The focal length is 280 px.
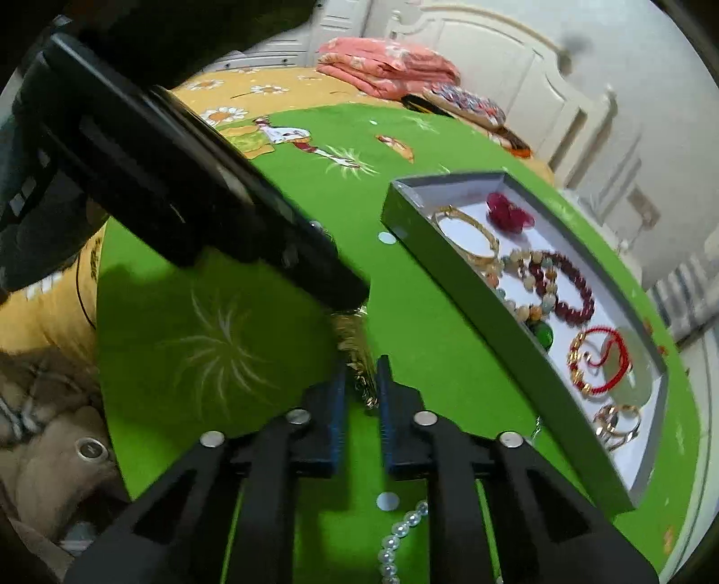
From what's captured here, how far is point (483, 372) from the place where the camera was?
0.468 ft

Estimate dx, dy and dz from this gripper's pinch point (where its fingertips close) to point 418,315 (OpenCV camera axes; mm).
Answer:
(31, -26, 28)

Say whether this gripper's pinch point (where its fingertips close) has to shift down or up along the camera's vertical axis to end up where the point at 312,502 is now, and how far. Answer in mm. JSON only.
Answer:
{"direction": "down", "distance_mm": 50}

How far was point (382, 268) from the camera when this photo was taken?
0.173 metres

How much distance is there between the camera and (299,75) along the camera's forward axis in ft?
3.779

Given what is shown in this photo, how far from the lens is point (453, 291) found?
6.45 inches

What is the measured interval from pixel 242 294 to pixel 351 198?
0.117 m

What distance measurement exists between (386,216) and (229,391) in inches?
5.92

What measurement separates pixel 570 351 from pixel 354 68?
4.966ft

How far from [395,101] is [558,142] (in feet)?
2.558

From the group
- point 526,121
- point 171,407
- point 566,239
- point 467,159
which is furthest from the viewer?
point 526,121

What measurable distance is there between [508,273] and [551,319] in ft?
0.164

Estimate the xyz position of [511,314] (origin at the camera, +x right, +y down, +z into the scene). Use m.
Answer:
(0.079, 0.009, 0.132)

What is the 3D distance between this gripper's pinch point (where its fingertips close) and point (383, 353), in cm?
1.6

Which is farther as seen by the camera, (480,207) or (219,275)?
(480,207)

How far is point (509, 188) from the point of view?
252 mm

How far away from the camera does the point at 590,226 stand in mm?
326

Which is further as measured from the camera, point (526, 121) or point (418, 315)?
point (526, 121)

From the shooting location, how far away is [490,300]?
14.2cm

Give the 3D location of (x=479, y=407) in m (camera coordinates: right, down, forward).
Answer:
(0.063, 0.059, 0.130)

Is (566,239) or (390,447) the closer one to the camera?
(390,447)

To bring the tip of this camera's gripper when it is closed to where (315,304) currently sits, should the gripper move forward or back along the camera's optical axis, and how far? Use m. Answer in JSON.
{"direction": "forward", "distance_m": 0.020}

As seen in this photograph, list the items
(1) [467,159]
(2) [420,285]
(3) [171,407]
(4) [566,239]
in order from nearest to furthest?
(3) [171,407], (2) [420,285], (4) [566,239], (1) [467,159]

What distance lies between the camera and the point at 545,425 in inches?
5.01

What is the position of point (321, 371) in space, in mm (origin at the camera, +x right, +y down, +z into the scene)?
(-19, 35, 128)

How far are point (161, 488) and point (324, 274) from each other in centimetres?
8.0

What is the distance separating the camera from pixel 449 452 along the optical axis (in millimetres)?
60
